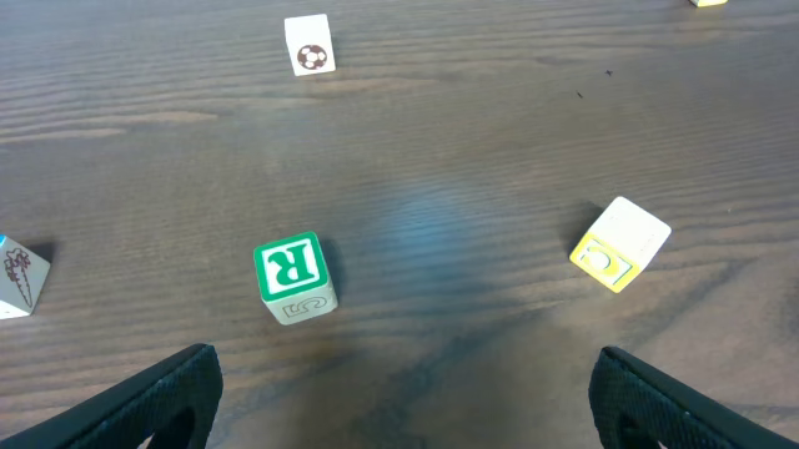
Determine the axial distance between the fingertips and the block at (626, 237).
Roughly 9.8 centimeters ahead of the tips.

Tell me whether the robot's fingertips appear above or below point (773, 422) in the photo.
In the photo, the robot's fingertips are above point (773, 422).

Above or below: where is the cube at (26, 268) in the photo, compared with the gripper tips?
In the photo, the cube at (26, 268) is above the gripper tips.

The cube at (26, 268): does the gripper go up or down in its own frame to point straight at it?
It's down.

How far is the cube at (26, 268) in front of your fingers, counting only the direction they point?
About 10.2 centimeters.

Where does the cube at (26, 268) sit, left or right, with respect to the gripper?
My answer: left.

